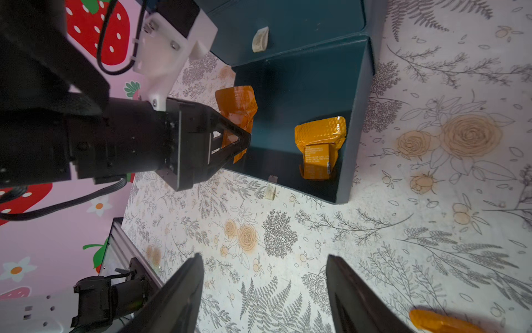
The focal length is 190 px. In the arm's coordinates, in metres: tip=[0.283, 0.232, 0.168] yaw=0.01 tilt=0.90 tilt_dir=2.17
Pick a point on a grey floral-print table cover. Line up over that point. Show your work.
Grey floral-print table cover: at (431, 230)
Where the gripper would land: (340, 239)
Gap right in the picture ≈ 0.085 m
Gap up in the picture ≈ 0.013 m
Picture right, in the arm's axes = (cos(yaw), sin(yaw)) = (cos(0.01), sin(0.01)) = (1.000, 0.010)
Picture up, in the arm's axes = (-sin(yaw), cos(yaw)) = (-0.010, 1.000)
Move = gap right × picture right + gap up × picture up = 0.085 × (1.000, 0.010) + 0.013 × (-0.010, 1.000) = (0.085, 0.014) m
Goal = tip + move = (0.283, 0.232) + (0.085, 0.014) = (0.368, 0.246) m
Length of the move = √(0.085² + 0.014²) = 0.086 m
Lined up before moving (within 0.02 m)? 0.086 ≥ 0.02, so no
